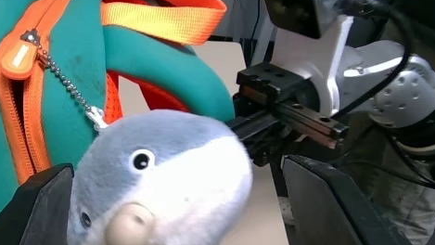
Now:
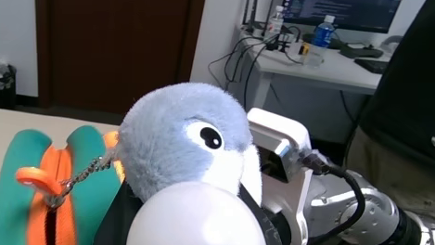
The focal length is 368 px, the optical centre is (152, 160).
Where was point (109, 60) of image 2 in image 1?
out of view
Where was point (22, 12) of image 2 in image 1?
out of view
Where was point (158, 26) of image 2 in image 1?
out of view
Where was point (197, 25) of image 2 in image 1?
out of view
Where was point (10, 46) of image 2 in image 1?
out of view
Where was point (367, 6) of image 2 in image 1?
out of view
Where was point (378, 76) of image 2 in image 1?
out of view
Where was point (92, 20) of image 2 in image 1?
out of view
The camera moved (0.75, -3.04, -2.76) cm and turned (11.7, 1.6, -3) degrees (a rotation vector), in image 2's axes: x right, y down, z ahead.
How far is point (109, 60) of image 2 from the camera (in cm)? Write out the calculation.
Same point in image 1: out of view, so can't triangulate
Estimated depth ≈ 237.5 cm
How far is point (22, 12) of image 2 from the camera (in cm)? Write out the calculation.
Same point in image 1: out of view, so can't triangulate
Estimated depth ≈ 222.3 cm
